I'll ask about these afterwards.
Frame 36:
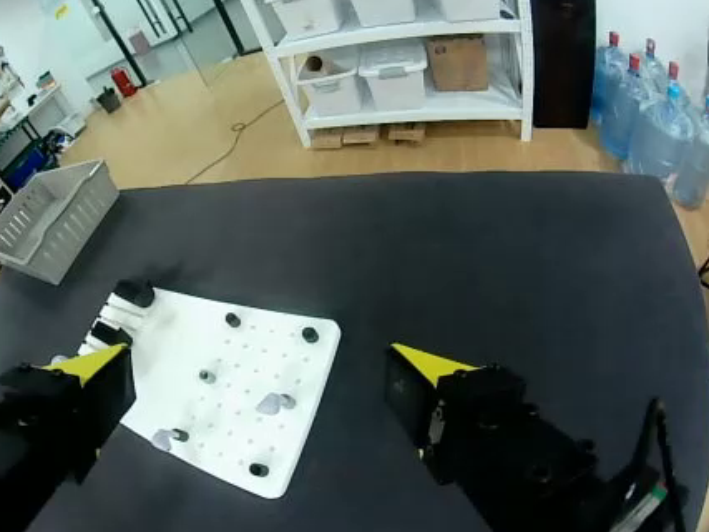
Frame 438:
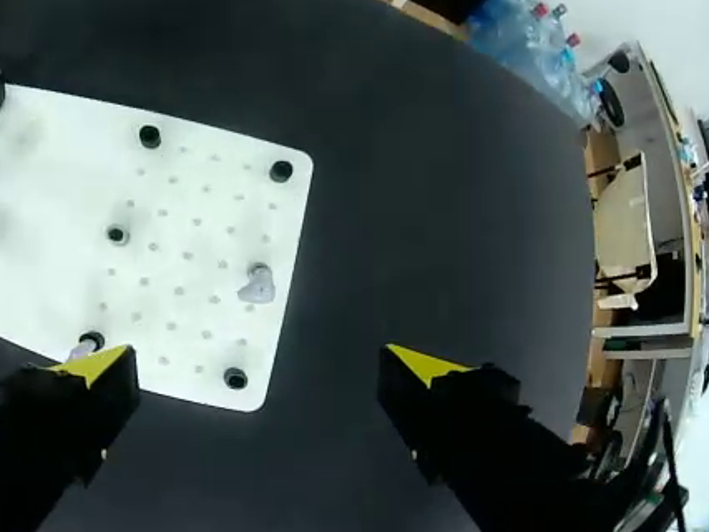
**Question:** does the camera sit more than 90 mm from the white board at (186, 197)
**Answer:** yes

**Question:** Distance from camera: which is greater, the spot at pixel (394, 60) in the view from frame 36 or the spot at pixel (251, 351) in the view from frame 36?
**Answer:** the spot at pixel (394, 60) in the view from frame 36

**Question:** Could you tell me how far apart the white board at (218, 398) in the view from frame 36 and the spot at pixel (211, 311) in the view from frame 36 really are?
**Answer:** 94 mm

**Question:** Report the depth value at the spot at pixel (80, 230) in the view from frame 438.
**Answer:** 147 mm

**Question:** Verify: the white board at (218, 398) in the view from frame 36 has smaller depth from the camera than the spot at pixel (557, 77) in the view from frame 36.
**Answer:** yes

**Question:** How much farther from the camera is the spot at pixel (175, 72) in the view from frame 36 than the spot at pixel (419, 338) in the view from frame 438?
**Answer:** 3125 mm

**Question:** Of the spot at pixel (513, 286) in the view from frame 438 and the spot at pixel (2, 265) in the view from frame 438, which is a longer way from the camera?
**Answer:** the spot at pixel (513, 286) in the view from frame 438

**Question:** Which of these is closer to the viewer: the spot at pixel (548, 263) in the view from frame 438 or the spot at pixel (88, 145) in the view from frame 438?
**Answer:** the spot at pixel (88, 145) in the view from frame 438

